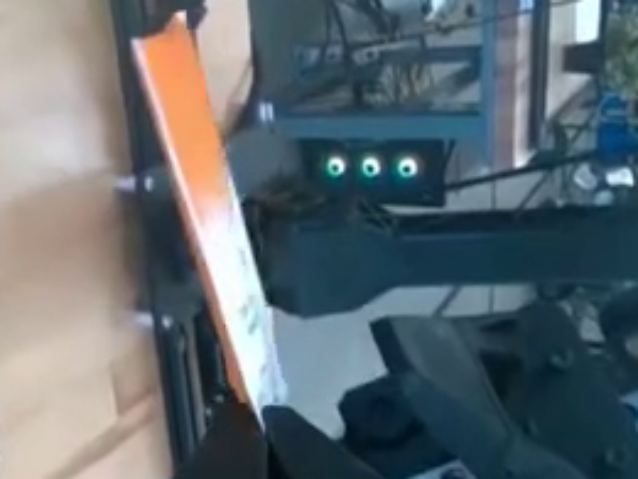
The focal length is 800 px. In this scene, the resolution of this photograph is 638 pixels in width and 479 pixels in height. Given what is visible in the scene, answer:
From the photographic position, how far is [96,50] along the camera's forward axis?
0.531 m

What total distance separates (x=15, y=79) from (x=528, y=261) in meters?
0.331

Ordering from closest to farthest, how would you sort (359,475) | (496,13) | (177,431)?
(359,475) → (177,431) → (496,13)

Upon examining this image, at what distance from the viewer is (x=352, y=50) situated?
2.397 m

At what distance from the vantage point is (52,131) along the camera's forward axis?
0.496 metres

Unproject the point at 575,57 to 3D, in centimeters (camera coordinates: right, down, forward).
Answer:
(64.4, -46.2, 227.5)

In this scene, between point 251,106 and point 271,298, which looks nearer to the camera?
point 271,298

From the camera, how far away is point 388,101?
7.840 feet

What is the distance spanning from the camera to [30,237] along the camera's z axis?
0.482 meters

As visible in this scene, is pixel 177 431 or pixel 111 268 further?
pixel 177 431

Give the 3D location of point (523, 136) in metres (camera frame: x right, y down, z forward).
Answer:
(0.451, -0.228, 1.962)

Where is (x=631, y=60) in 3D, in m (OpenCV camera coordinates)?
(0.812, -0.468, 2.369)

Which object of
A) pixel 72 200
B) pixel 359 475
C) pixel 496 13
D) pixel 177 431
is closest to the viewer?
pixel 359 475

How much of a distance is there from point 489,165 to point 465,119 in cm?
17.8

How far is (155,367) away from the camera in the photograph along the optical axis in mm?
618

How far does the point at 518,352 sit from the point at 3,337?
36.2 centimetres

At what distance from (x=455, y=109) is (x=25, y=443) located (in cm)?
184.8

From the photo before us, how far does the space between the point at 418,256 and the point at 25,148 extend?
25.6 cm

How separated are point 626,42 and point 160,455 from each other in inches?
82.75

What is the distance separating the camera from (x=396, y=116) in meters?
2.247

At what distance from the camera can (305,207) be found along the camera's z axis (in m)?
0.536

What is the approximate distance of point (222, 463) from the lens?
81 mm
